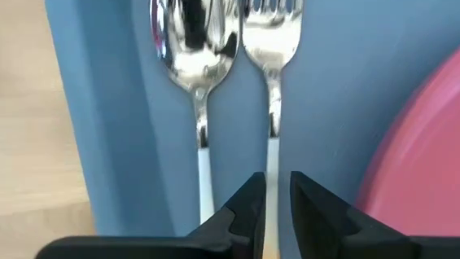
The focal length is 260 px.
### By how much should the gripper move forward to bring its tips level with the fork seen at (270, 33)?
Looks like 1.9 cm.

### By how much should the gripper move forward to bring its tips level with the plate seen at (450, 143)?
Looks like 1.7 cm.

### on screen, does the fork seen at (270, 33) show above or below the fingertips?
The fork seen at (270, 33) appears above the fingertips in the photo.

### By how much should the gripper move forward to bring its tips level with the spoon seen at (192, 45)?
Looks like 1.1 cm.

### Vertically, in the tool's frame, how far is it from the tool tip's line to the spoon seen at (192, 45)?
Looks like 5.4 cm up.

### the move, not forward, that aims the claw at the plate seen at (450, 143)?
The move is 8.3 cm to the right and 1.1 cm up.

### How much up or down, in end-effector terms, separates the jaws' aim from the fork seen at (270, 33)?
5.9 cm up relative to the gripper axis.

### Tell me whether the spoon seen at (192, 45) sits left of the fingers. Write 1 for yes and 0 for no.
1

